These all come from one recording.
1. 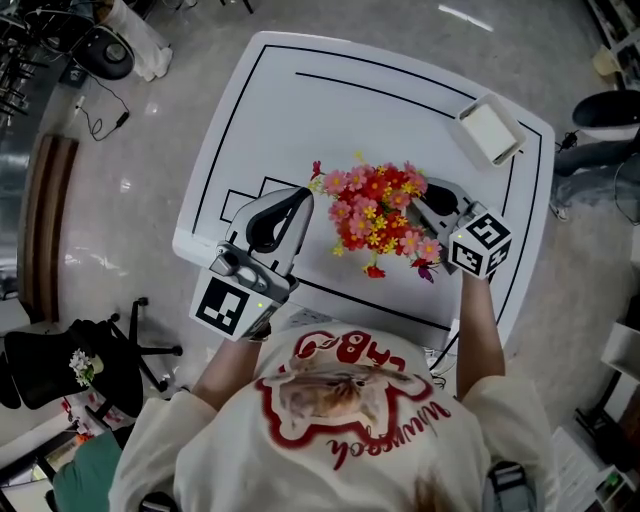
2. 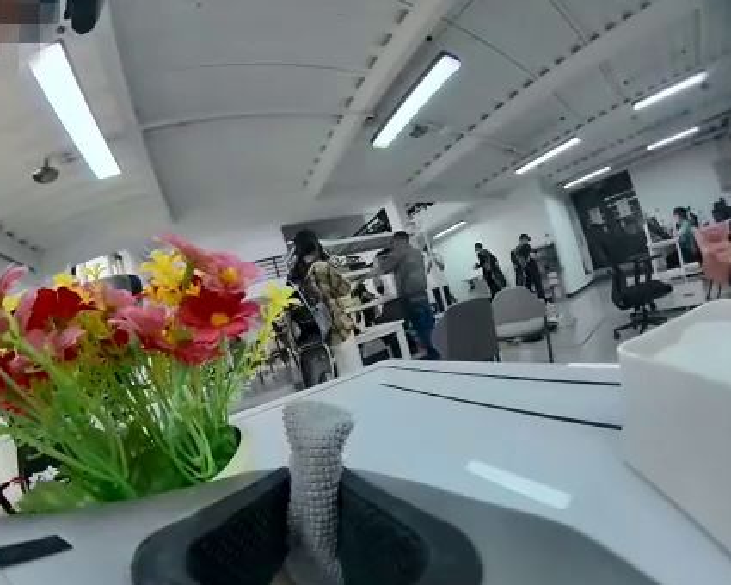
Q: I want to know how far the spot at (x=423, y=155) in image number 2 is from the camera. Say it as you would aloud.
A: Three hundred ninety-three centimetres
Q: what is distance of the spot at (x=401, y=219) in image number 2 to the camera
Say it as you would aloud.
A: Four hundred forty-nine centimetres
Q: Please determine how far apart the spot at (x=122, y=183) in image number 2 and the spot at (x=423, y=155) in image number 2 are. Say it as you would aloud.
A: Three hundred ninety-six centimetres
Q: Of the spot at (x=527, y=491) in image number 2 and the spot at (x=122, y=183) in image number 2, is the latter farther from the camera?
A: Yes
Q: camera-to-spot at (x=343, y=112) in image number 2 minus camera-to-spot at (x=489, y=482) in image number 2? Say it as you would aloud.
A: Two hundred thirty-six centimetres
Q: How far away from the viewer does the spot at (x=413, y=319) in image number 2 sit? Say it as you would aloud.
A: Two hundred ninety-nine centimetres
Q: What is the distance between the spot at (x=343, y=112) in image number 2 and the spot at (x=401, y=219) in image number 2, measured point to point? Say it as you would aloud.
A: Two hundred twenty-three centimetres
